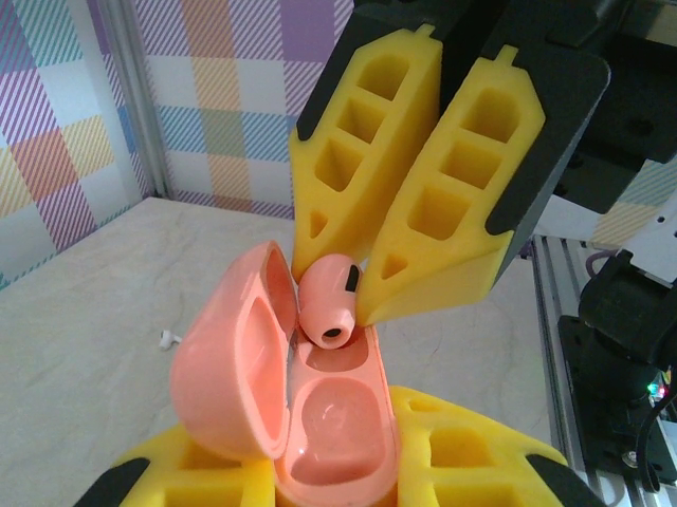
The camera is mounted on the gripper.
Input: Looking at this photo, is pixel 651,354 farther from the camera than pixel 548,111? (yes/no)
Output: yes
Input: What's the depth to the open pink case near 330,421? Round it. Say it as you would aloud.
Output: seven centimetres
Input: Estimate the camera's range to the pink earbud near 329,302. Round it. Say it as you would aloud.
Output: nine centimetres
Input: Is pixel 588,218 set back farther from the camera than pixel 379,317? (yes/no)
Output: yes
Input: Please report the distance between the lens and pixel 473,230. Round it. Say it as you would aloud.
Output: eight centimetres
